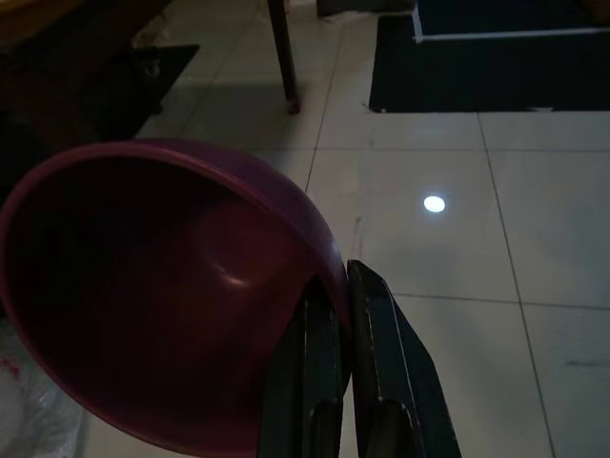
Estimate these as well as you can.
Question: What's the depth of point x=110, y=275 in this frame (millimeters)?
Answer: approximately 117 mm

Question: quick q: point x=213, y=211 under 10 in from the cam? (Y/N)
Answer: Y

